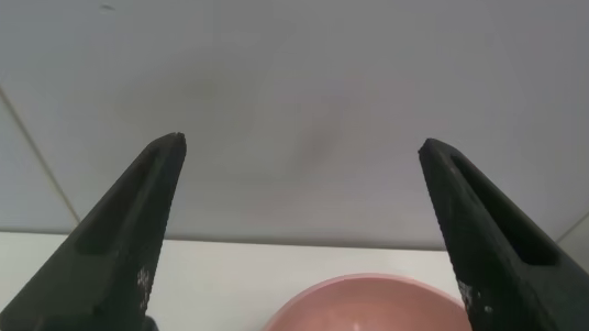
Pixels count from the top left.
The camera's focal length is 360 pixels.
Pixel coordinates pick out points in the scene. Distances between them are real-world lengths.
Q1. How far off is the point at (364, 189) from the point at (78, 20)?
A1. 19.8 cm

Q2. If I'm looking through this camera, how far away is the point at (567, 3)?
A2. 16.5 cm

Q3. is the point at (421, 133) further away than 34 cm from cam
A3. no

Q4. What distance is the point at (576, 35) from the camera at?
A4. 17.8 cm

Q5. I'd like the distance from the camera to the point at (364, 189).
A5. 25.5 cm

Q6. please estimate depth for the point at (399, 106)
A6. 20.5 cm

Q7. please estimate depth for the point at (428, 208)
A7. 27.3 cm

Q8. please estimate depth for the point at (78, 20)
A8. 16.3 cm

